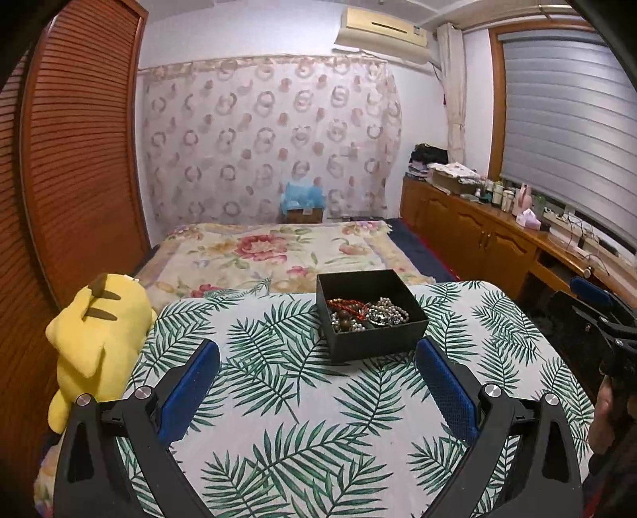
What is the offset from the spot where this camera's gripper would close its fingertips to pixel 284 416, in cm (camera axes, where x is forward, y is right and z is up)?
(10.0, -3.6, -12.3)

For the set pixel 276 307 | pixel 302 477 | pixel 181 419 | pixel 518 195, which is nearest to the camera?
pixel 181 419

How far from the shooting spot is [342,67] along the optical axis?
156.8 centimetres

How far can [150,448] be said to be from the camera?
4.0 centimetres

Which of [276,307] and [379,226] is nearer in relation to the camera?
[276,307]

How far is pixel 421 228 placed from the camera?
6.621 ft

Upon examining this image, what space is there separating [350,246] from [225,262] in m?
0.638

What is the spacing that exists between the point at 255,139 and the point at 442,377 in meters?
2.124

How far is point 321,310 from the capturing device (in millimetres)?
345

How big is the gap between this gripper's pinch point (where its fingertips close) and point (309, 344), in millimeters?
205

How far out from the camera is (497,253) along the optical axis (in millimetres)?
1204

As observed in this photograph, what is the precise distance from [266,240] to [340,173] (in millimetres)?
1151

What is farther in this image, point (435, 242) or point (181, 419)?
point (435, 242)

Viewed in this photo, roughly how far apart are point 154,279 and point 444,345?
976mm

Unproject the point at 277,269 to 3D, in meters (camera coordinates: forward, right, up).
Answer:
(1.029, -0.171, 0.007)

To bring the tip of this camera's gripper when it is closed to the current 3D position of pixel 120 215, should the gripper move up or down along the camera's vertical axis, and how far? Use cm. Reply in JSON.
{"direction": "up", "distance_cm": 28.8}

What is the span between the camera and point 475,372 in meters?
0.269

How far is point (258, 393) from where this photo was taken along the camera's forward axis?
0.253 m

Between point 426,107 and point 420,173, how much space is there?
72.2 cm

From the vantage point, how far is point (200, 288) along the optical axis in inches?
34.24

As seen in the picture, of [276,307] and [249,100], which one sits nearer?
[276,307]

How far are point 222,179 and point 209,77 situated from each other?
0.951 m

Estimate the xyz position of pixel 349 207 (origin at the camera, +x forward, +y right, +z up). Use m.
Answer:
(2.215, 0.290, 0.593)

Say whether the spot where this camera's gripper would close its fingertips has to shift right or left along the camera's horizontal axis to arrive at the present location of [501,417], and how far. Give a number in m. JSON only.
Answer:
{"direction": "right", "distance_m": 0.056}

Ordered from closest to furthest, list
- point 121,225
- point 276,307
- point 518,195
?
1. point 276,307
2. point 121,225
3. point 518,195

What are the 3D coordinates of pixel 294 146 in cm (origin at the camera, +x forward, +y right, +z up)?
(189.3, -20.6, 105.9)

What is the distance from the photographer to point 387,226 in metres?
1.508
